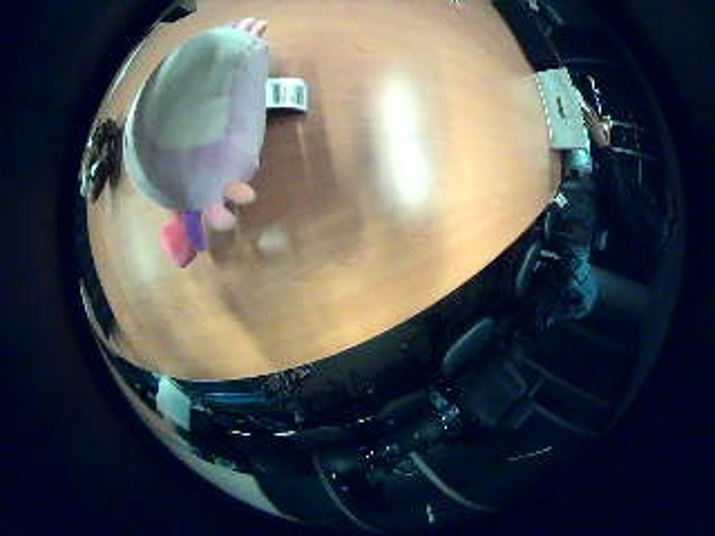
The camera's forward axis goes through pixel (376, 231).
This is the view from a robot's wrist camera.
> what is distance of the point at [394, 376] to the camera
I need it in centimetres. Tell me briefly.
137.3 centimetres, roughly.
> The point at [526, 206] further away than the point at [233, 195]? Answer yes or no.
Yes.
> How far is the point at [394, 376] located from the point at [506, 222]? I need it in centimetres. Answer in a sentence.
It comes to 188.9 centimetres.
